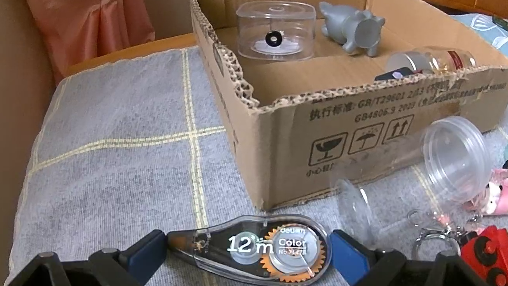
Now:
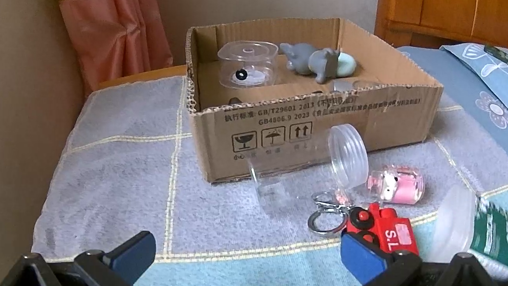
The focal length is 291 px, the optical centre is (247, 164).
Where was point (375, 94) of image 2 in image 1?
[479, 77]
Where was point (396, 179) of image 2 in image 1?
[501, 187]
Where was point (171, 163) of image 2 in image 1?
[192, 180]
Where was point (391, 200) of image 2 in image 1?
[491, 213]
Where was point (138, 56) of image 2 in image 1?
[115, 32]
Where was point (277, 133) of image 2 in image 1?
[372, 133]
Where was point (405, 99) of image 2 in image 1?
[496, 84]
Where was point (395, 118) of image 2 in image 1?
[483, 106]
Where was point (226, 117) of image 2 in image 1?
[312, 113]
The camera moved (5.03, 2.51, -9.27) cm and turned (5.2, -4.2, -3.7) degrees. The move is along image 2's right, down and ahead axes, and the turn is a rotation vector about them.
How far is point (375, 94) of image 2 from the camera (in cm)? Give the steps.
In image 1: (479, 77)
Lens distortion: too large to triangulate
Depth ≈ 21.7 cm
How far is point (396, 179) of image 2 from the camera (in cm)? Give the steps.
In image 1: (501, 187)
Lens distortion: too large to triangulate
Depth ≈ 21.2 cm
